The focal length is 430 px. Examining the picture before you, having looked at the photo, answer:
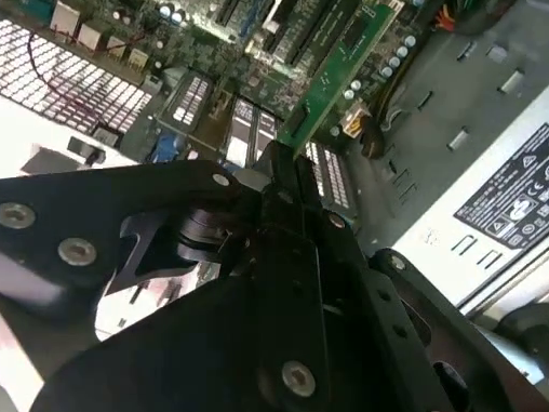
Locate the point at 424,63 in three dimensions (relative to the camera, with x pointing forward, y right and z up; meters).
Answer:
(0.314, 0.110, 0.105)

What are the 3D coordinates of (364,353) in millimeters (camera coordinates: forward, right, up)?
(86, 18, -29)

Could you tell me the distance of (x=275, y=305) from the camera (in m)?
0.079

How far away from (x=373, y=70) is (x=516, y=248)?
0.168 meters

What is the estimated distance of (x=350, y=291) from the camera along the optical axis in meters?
0.101

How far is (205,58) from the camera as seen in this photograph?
1.096 feet

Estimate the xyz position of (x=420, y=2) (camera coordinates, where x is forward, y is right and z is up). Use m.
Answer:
(0.302, 0.104, 0.144)

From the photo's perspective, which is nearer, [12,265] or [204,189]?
[12,265]

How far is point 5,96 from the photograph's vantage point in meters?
0.199

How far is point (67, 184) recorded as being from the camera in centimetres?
8.6

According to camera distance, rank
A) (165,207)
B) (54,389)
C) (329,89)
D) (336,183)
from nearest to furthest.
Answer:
(54,389), (165,207), (329,89), (336,183)

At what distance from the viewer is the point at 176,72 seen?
0.341 metres

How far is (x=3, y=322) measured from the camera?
67mm

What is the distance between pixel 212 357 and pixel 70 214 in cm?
3.8

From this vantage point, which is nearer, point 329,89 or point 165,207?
point 165,207

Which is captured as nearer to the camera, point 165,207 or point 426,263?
point 165,207

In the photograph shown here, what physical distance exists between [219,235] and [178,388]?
55mm

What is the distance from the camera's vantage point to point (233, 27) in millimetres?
320

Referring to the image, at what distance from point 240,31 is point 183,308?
28.5 cm

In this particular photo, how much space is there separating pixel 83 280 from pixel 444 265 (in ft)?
0.753

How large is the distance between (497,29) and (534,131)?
80 mm

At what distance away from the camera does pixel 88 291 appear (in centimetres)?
7.0

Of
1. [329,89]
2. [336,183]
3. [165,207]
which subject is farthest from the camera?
[336,183]
